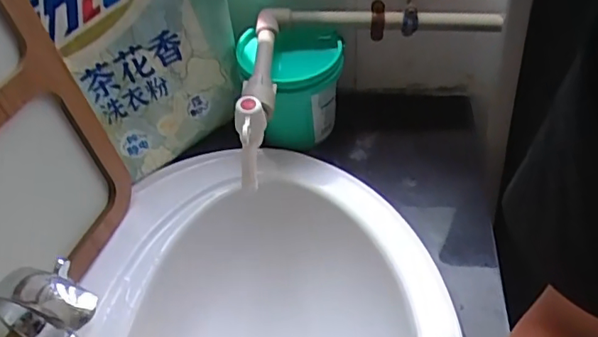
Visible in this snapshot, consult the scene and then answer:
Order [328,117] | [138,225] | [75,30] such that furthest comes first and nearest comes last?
[328,117] → [138,225] → [75,30]

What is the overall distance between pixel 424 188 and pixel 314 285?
18.0 centimetres

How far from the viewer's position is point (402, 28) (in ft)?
2.186

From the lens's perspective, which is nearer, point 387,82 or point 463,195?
point 463,195

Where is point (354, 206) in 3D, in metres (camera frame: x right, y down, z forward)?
(0.068, 0.046, 0.684)

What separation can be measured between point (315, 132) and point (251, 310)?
240 millimetres

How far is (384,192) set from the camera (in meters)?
0.693

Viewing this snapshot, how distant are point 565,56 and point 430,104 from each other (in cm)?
19.2

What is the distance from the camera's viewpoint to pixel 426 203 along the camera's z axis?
2.244 feet

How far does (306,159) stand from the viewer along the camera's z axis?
2.341ft

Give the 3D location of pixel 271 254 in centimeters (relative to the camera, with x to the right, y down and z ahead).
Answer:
(-3.3, 10.4, 68.3)

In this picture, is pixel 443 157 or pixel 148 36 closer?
pixel 148 36

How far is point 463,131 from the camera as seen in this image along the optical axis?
757 millimetres

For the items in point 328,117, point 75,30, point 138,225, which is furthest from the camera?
point 328,117

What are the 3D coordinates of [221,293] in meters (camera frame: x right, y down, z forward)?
(-0.092, 0.147, 0.667)

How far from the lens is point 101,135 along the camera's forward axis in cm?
64.2

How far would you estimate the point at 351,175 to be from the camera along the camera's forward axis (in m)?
0.698

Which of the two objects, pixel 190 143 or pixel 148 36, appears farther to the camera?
pixel 190 143

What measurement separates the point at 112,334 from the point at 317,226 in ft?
0.846

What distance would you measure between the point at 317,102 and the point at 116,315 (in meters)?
0.330

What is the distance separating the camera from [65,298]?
0.458 meters

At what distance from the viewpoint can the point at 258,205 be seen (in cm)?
68.8

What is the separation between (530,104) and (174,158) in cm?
45.1
